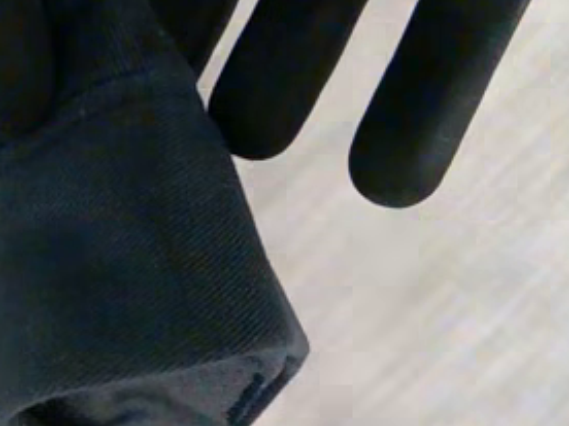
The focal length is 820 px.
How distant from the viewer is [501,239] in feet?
1.694

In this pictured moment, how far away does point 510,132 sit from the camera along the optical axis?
0.520m

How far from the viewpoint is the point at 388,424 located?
1.689 feet

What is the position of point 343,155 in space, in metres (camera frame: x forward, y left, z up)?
(0.528, -0.036, 0.037)

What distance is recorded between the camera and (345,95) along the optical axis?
53.1 centimetres

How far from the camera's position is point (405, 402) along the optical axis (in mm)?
515

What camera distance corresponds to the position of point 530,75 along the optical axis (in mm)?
521

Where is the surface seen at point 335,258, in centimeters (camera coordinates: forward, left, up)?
(52.5, -3.0, -2.8)

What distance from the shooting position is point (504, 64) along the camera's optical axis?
524mm

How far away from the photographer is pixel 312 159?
0.530 metres

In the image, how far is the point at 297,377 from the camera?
52.2cm

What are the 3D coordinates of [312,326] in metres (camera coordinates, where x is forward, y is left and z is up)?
(0.523, -0.016, -0.071)
